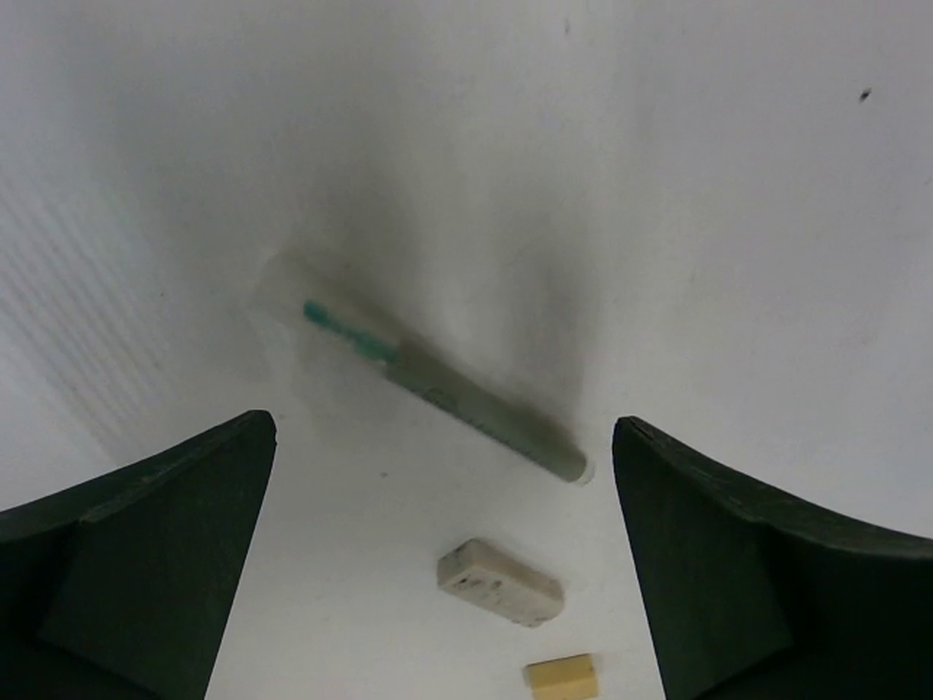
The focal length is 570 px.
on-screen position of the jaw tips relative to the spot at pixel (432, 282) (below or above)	Below
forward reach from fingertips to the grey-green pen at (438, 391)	14 millimetres
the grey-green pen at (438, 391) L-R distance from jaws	Left by 1 millimetre
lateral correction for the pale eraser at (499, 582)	Right by 20 millimetres
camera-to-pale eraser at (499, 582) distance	214 millimetres
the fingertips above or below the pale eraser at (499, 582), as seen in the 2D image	Above
